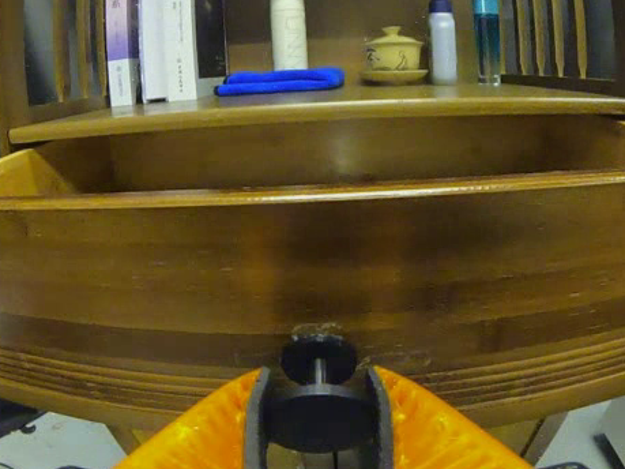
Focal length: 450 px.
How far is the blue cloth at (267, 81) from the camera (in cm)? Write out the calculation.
Actual size ≈ 14.6 cm
Endpoints: (218, 85), (344, 77)
Size in the image = √((344 - 218)² + (85 - 77)²) = 126 px
Distance from the camera = focal length × actual size / size in the image = 450 × 14.6 / 126 = 52.1 cm
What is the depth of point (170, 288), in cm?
14.3
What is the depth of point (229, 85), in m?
0.497
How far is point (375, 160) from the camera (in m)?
0.444
